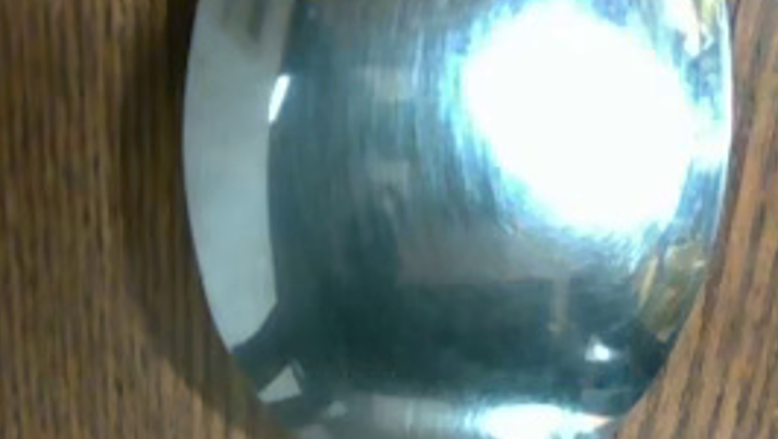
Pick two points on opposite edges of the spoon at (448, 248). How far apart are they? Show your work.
Actual size ≈ 4.1 cm
Edges: (197, 248), (712, 248)
Size in pixels = 712 − 197 = 515 px
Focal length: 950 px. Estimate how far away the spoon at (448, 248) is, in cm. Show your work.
Distance = focal length × actual size ÷ size in pixels = 950 × 4.1 ÷ 515 = 7.6 cm
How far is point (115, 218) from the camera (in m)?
0.084
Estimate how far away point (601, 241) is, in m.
0.076
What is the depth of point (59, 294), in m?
0.086
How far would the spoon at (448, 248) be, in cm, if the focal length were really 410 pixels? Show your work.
Distance = focal length × actual size ÷ size in pixels = 410 × 4.1 ÷ 515 = 3.3 cm
